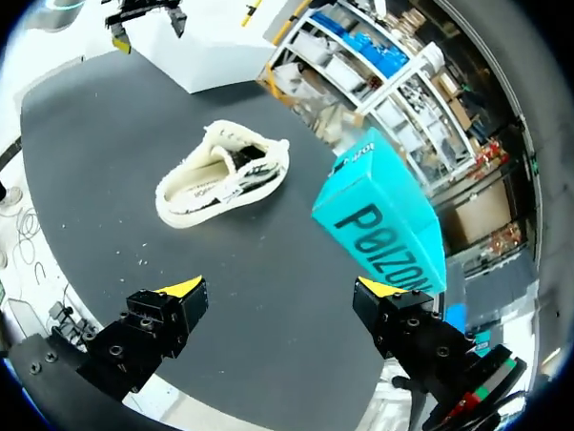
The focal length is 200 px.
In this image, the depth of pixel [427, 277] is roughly 38 cm.
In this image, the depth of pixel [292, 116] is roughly 57 cm.
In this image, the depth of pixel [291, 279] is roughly 33 cm.
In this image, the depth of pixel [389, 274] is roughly 43 cm.
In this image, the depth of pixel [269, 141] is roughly 32 cm.
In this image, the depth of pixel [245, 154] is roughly 31 cm.
